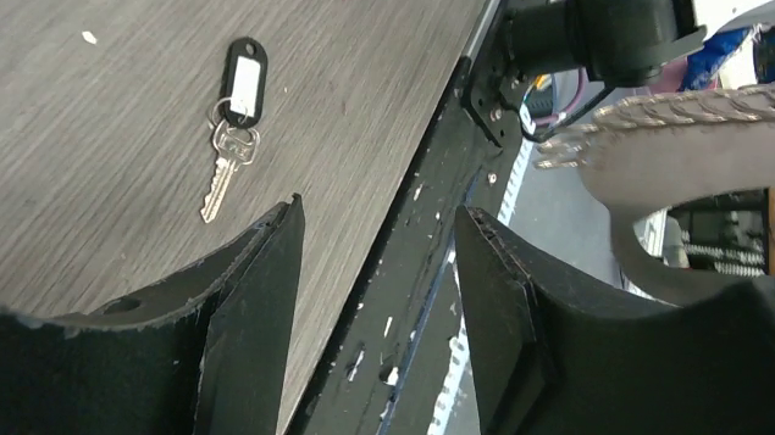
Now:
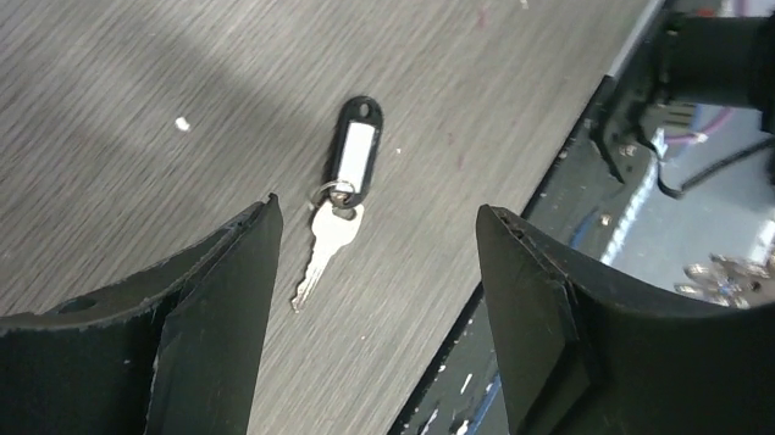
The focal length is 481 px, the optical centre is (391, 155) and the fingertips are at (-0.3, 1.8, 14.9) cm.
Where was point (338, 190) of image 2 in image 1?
[233, 110]
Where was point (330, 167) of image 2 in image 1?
[224, 92]
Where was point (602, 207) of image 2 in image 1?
[486, 167]
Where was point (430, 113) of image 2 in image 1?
[309, 62]
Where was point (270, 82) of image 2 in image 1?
[165, 14]
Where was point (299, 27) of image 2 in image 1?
out of view
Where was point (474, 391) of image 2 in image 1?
[397, 336]
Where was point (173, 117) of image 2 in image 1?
[80, 30]
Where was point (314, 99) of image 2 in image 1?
[204, 34]
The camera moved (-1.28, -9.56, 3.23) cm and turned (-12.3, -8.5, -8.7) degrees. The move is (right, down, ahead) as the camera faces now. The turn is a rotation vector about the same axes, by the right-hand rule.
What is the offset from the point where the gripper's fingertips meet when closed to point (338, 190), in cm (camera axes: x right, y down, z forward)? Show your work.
In image 1: (233, 110)
Lens distortion: small
Corrected for the turn = (233, 110) rotated by (12.3, 8.5, 8.7) degrees = (320, -13)
Parallax in y = -13 − 190 = -203 px
Pixels from centre = -13 − 155 = -168 px
Depth = (focal length × move down − pixels from centre × move ahead) ÷ parallax = (481 × (-9.56) − (-168) × 3.23) ÷ (-203) = (-4598.36 − (-542.64)) ÷ (-203) = -4055.72 ÷ (-203) = 20.0 cm
Right of the camera = (x − centre x) × depth ÷ focal length = (338 − 391) × 20.0 ÷ 481 = -2.2 cm
Down from the camera = (y − centre y) × depth ÷ focal length = (190 − 155) × 20.0 ÷ 481 = 1.5 cm
Offset = (right, down, depth) − fingertips = (-2.2, 1.5, 20.0) − (-0.3, 1.8, 14.9) = (-1.9, -0.3, 5.1) cm
Is that point where the fingertips would close? no
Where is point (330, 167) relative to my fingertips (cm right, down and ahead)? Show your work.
In image 1: (224, 92)
Lens distortion: small
Corrected for the turn = (224, 92) rotated by (12.3, 8.5, 8.7) degrees = (313, -33)
Parallax in y = -33 − 167 = -200 px
Pixels from centre = -33 − 155 = -188 px
Depth = (focal length × move down − pixels from centre × move ahead) ÷ parallax = (481 × (-9.56) − (-188) × 3.23) ÷ (-200) = (-4598.36 − (-607.24)) ÷ (-200) = -3991.12 ÷ (-200) = 20.0 cm
Right of the camera = (x − centre x) × depth ÷ focal length = (330 − 391) × 20.0 ÷ 481 = -2.5 cm
Down from the camera = (y − centre y) × depth ÷ focal length = (167 − 155) × 20.0 ÷ 481 = 0.5 cm
Offset = (right, down, depth) − fingertips = (-2.5, 0.5, 20.0) − (-0.3, 1.8, 14.9) = (-2.2, -1.3, 5.1) cm
Is that point where the fingertips would close? no
